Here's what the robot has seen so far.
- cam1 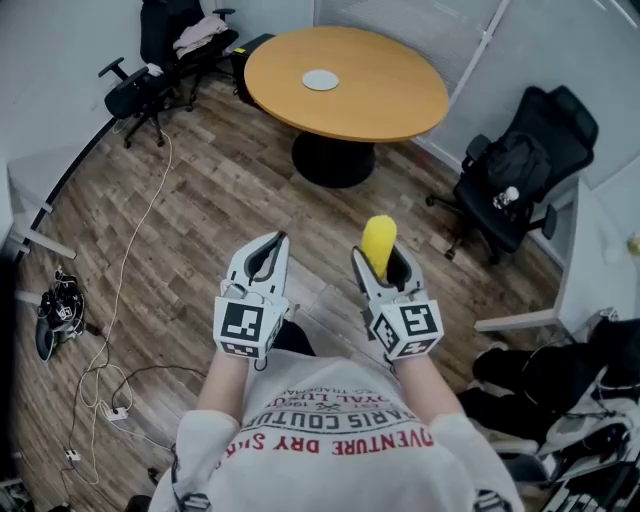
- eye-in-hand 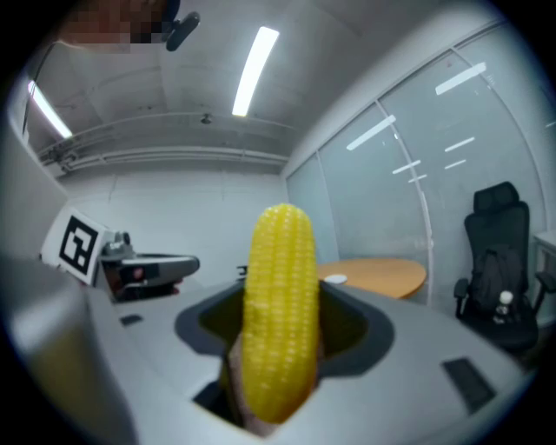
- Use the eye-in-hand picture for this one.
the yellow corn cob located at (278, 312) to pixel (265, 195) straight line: 2.90 m
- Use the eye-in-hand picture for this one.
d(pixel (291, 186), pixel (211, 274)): 2.37 m
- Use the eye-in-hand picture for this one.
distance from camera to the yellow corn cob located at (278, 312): 0.08 m
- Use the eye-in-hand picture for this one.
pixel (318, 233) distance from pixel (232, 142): 2.67 m
